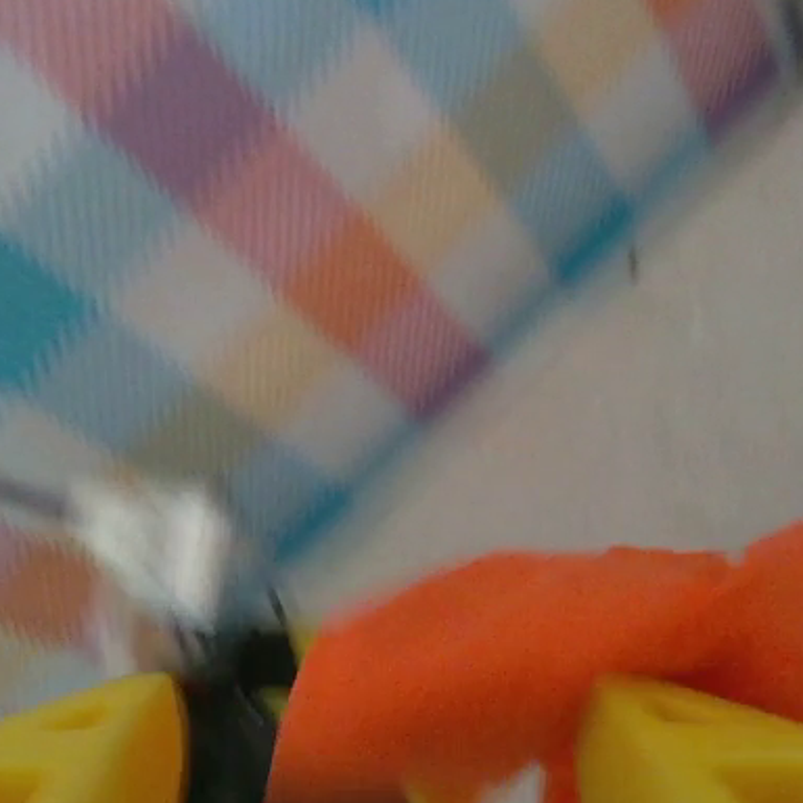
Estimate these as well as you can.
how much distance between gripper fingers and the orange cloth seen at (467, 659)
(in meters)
0.013 meters
